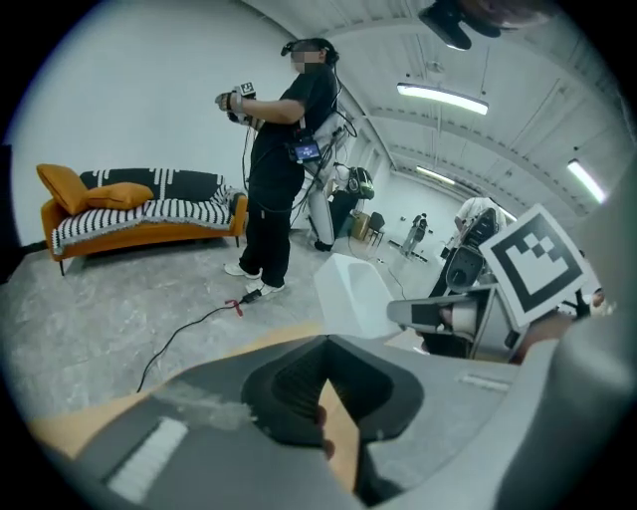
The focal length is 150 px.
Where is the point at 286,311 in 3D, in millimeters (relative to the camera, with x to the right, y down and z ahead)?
(-253, 352, 966)

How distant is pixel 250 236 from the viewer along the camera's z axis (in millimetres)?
849

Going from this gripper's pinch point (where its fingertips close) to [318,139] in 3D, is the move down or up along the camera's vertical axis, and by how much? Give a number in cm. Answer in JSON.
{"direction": "up", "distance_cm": 59.9}

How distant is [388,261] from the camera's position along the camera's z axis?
295.9 centimetres

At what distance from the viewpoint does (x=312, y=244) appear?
7.422 feet

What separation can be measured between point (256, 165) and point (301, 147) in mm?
243

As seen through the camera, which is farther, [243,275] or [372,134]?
[372,134]

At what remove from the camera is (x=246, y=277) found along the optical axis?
43.43 inches

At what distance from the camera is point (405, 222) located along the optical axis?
4.705 meters

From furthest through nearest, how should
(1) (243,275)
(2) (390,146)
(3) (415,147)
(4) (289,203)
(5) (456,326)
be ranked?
1. (2) (390,146)
2. (3) (415,147)
3. (1) (243,275)
4. (4) (289,203)
5. (5) (456,326)

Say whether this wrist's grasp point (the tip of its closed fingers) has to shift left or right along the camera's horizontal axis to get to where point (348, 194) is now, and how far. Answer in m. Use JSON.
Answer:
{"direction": "right", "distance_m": 0.308}

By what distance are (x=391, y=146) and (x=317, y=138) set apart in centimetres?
438.6

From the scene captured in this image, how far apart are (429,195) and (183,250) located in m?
5.957

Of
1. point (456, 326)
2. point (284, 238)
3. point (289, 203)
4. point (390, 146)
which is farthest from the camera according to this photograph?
point (390, 146)

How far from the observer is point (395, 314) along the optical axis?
0.542 feet

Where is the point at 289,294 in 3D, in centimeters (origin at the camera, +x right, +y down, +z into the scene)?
(-26.7, 27.2, 112.8)

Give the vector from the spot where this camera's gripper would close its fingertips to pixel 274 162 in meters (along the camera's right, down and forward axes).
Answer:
(-0.235, -0.497, 0.491)

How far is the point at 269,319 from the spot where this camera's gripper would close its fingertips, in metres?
0.880

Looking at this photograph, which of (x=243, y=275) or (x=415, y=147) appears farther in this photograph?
(x=415, y=147)

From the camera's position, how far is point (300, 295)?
1.165 metres

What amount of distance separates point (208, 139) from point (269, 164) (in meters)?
1.309

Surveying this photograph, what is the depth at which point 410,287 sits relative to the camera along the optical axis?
211.3cm

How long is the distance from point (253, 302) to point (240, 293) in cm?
11.9

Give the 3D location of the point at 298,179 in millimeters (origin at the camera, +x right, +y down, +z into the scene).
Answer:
(-127, -396, 688)

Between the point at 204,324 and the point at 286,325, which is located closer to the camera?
the point at 204,324

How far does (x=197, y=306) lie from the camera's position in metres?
0.710

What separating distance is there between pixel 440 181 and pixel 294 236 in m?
4.740
